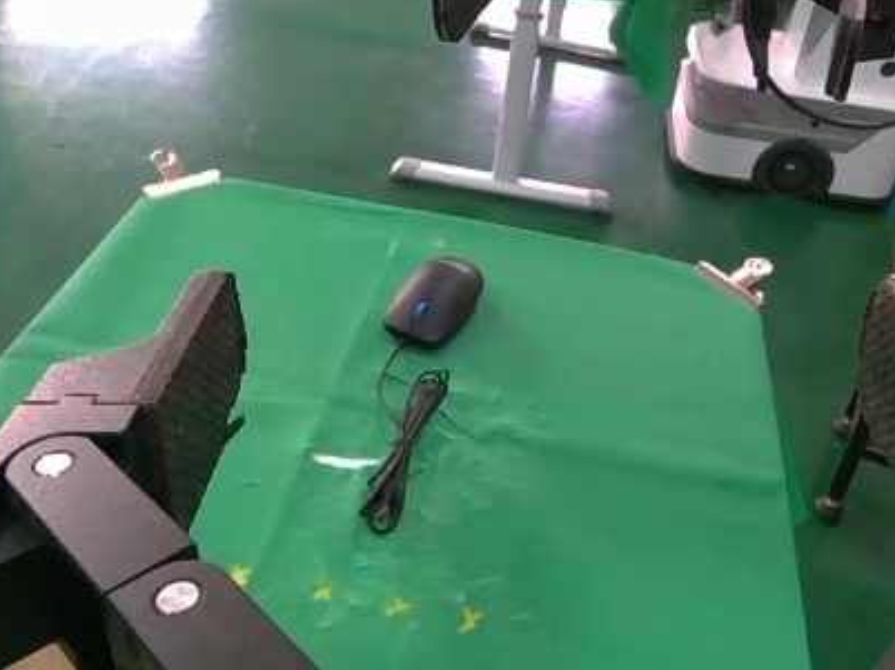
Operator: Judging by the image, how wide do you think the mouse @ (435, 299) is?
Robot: 60 millimetres.
